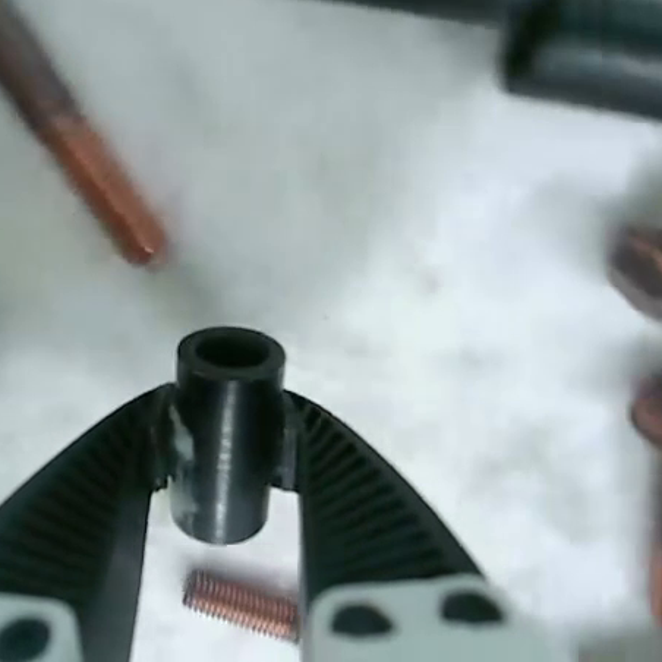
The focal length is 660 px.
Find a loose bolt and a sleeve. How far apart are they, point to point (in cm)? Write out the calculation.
Loose bolt: pixel (37, 98), depth ≈ 10.4 cm
Sleeve: pixel (229, 450), depth ≈ 10.8 cm
Difference in the image plane ≈ 6.4 cm
Depth difference = 10.8 - 10.4 = 0.4 cm
Total distance = √(difference in the image plane² + depth difference²) = √(6.4² + 0.4²) = 6.4 cm
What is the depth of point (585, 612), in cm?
15.6
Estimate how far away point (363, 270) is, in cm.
12.3
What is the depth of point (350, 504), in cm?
9.6
